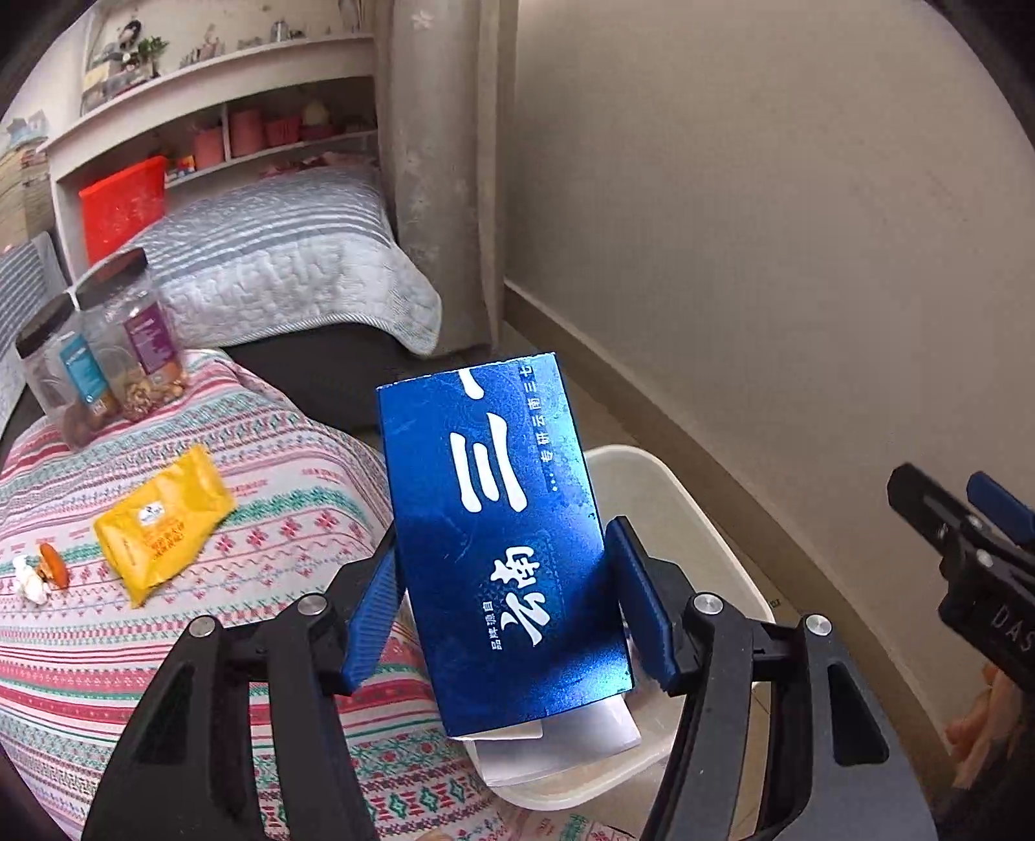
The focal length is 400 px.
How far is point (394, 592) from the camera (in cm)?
9.5
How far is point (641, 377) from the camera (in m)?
0.67
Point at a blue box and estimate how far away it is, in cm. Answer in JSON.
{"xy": [502, 537], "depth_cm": 10.2}
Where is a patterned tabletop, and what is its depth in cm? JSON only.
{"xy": [292, 492], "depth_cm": 26.6}
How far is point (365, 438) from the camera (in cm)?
64.3
